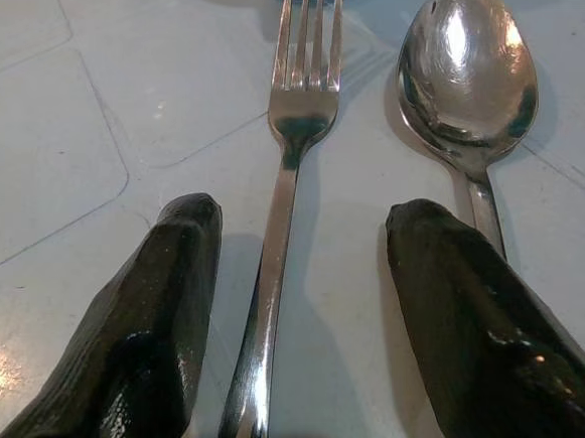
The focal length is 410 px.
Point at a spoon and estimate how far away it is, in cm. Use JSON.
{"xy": [466, 75], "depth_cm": 11.8}
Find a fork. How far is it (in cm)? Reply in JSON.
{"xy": [287, 185], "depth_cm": 11.5}
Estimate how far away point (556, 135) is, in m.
0.120
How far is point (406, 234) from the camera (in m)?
0.096
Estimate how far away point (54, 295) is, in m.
0.103
